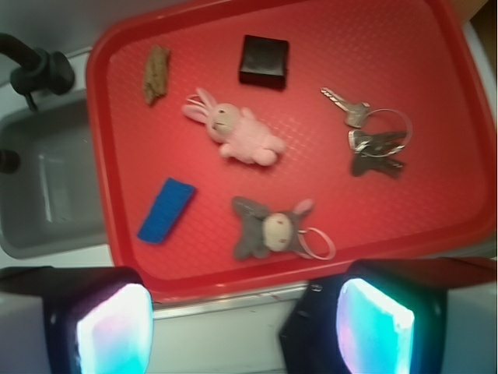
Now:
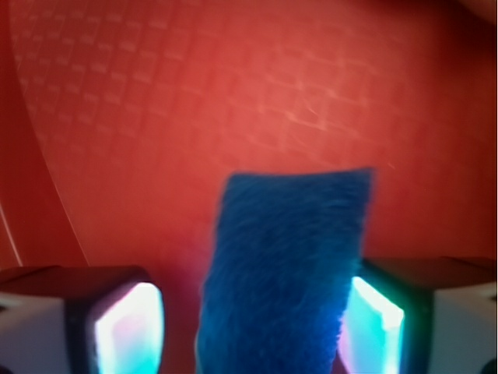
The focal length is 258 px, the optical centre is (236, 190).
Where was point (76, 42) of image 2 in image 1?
[136, 121]
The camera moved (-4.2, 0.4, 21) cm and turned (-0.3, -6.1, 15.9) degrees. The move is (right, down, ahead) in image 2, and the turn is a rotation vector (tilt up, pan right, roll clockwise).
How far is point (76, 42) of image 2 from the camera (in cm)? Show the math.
Match in image 1: (136, 121)
Lens distortion: too large to triangulate
Depth by eye ~ 8.8 cm
